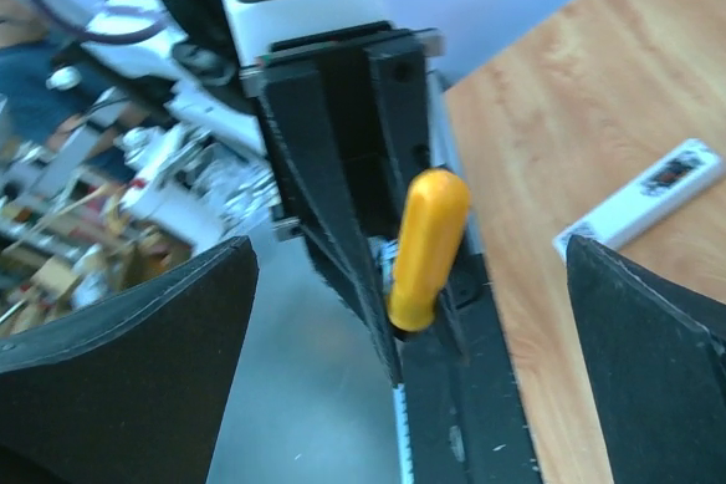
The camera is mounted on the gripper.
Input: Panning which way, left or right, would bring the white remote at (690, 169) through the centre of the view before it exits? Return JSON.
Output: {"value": "right"}
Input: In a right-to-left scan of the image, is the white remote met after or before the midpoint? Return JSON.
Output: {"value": "before"}
